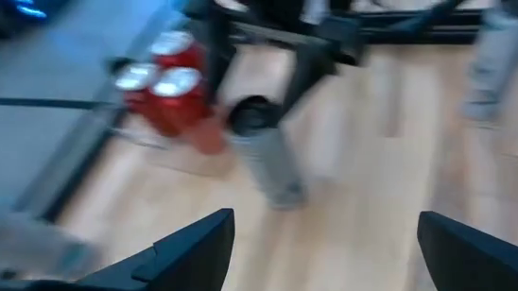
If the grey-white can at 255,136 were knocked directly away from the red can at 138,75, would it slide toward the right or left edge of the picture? right
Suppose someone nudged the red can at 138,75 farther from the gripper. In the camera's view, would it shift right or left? left
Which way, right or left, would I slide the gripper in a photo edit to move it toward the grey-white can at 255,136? left
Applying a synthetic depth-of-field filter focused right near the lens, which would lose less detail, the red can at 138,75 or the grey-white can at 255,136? the grey-white can
